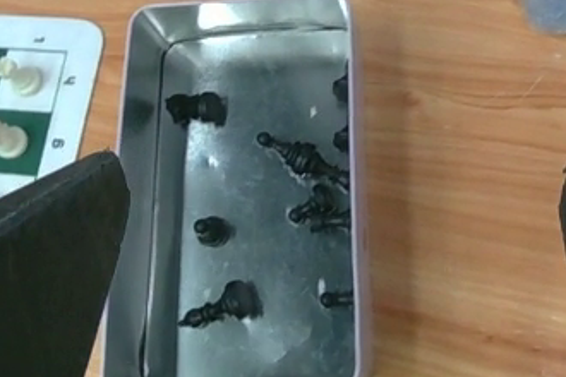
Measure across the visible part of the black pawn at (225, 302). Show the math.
Actual size ≈ 3.2 cm
Edges: (193, 309), (257, 296)
Size in the image = sqrt((257 - 193)^2 + (309 - 296)^2) = 65 px
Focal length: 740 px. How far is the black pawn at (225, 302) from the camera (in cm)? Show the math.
Distance = focal length * actual size / size in the image = 740 * 3.2 / 65 = 36.4 cm
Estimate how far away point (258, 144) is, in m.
0.397
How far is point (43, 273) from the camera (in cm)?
11.1
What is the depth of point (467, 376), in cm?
34.8
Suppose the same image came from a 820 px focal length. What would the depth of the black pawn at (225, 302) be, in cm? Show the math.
Distance = focal length * actual size / size in the image = 820 * 3.2 / 65 = 40.4 cm
